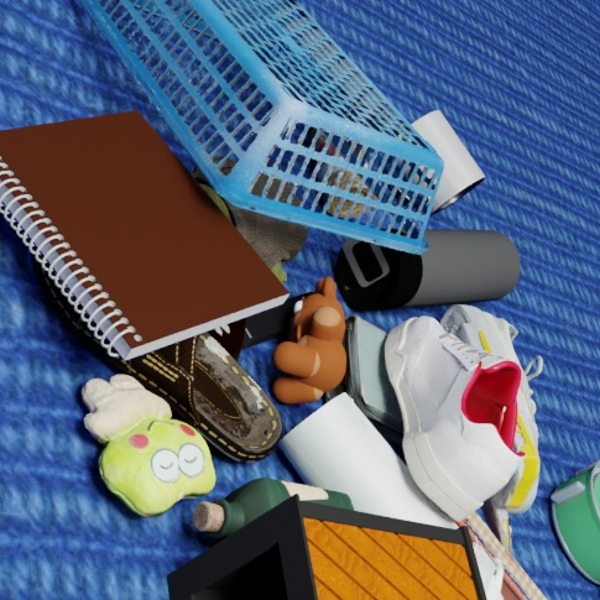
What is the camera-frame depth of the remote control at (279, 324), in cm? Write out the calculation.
Edge pixels: (243, 329), (314, 293)
True size parallel to the image plane: about 7.2 cm
Apparent size = sqrt((314 - 243)^2 + (329 - 293)^2) = 80 px
Focal length: about 1140 px
Depth = focal length * true size / apparent size = 1140 * 7.2 / 80 = 102.6 cm
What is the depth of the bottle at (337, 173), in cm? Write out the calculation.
Edge pixels: (337, 135), (337, 218)
True size parallel to the image plane: about 8.8 cm
Apparent size = 218 - 135 = 83 px
Depth = focal length * true size / apparent size = 1140 * 8.8 / 83 = 120.9 cm
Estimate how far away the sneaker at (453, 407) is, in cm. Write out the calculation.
Edge pixels: (423, 316), (463, 520)
True size parallel to the image plane: about 18.1 cm
Apparent size = sqrt((463 - 423)^2 + (520 - 316)^2) = 208 px
Depth = focal length * true size / apparent size = 1140 * 18.1 / 208 = 99.2 cm
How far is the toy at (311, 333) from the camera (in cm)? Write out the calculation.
Edge pixels: (319, 280), (318, 399)
True size parallel to the image plane: about 10.5 cm
Apparent size = sqrt((319 - 318)^2 + (399 - 280)^2) = 119 px
Depth = focal length * true size / apparent size = 1140 * 10.5 / 119 = 100.6 cm
